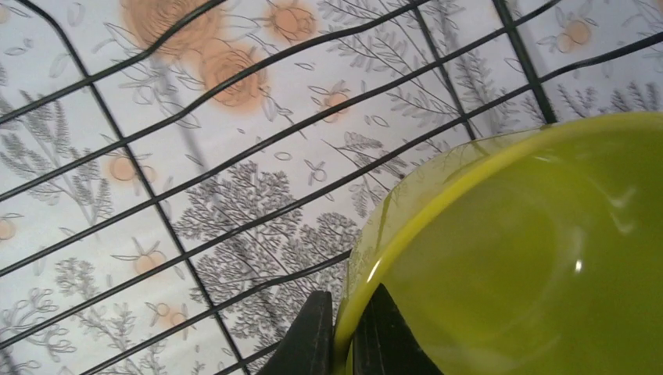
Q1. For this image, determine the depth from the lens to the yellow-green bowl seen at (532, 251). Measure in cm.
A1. 13.8cm

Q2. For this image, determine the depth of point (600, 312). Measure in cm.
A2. 13.3cm

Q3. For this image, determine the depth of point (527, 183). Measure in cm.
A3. 12.6cm

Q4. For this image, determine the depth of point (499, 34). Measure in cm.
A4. 17.0cm

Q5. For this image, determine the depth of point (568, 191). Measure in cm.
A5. 12.4cm

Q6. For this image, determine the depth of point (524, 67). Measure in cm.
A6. 17.1cm

